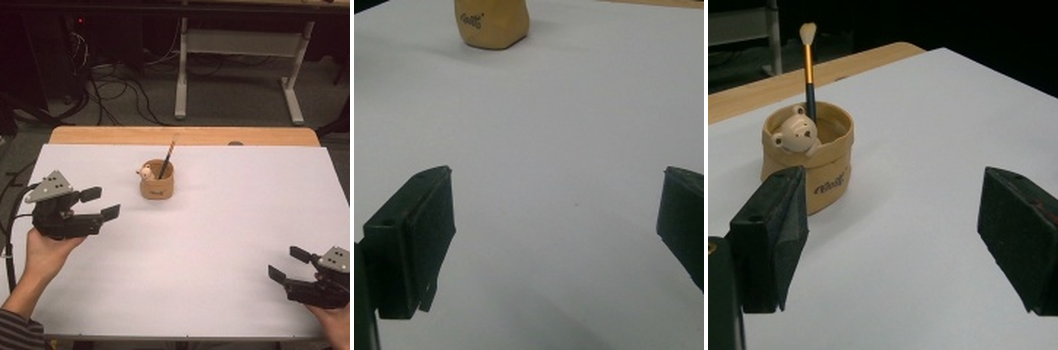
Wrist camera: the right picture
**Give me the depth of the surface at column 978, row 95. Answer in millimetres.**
532 millimetres, roughly.

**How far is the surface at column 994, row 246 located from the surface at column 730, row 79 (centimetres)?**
Roughly 203.5 centimetres in a straight line.

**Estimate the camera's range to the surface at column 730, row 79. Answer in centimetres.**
180.5 centimetres from the camera.

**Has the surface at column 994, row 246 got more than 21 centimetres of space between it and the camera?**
no

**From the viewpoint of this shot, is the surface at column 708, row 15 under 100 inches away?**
yes

